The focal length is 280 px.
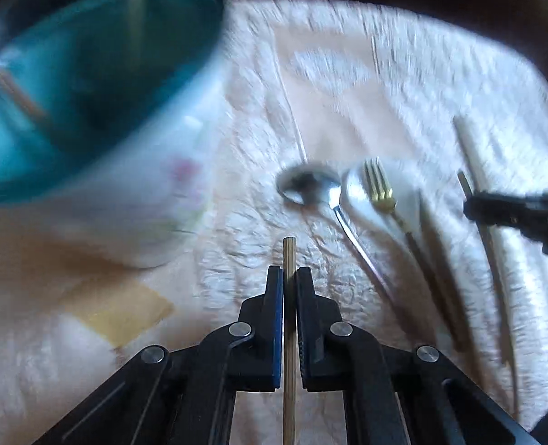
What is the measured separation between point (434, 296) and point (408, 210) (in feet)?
0.203

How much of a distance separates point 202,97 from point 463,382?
0.342 feet

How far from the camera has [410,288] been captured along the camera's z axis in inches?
6.23

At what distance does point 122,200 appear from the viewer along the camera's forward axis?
6.8cm

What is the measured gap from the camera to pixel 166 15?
8.6 centimetres

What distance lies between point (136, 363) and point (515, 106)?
446 mm

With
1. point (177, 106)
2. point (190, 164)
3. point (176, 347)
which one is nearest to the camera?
point (177, 106)

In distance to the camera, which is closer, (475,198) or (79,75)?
(79,75)

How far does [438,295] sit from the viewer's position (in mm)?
158

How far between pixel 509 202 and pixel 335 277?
0.119m

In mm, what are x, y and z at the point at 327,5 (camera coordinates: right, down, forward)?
(47, -202, 200)

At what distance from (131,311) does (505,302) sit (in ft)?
0.858

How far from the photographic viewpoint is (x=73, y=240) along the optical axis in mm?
72

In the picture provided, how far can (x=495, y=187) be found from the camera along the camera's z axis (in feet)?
0.654

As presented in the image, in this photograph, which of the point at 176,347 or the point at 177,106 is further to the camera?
the point at 176,347

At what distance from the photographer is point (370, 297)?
154 millimetres

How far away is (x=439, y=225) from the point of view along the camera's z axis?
0.582 feet

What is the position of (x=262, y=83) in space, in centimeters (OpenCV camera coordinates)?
(-1.0, -10.7, 19.8)

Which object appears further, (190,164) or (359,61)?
(359,61)

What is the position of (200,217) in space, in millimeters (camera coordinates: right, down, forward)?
(-39, -3, 146)

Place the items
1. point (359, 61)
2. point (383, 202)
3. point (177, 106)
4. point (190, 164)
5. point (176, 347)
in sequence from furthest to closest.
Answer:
1. point (359, 61)
2. point (383, 202)
3. point (176, 347)
4. point (190, 164)
5. point (177, 106)

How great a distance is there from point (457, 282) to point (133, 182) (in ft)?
0.646

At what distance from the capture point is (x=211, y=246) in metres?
0.157
